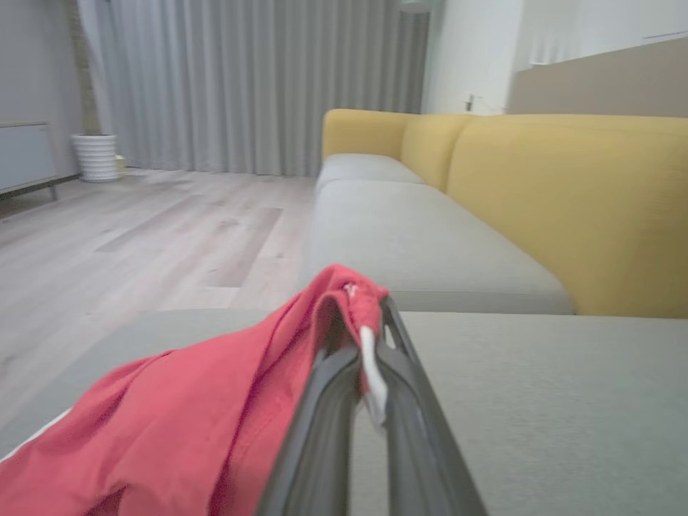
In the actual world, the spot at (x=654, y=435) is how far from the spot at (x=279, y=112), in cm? 380.0 centimeters
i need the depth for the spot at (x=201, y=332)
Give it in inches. 17.3 inches
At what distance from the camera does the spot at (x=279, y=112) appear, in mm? 3597 millimeters
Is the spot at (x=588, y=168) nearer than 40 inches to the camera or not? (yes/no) yes
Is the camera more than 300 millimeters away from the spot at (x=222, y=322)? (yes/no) yes
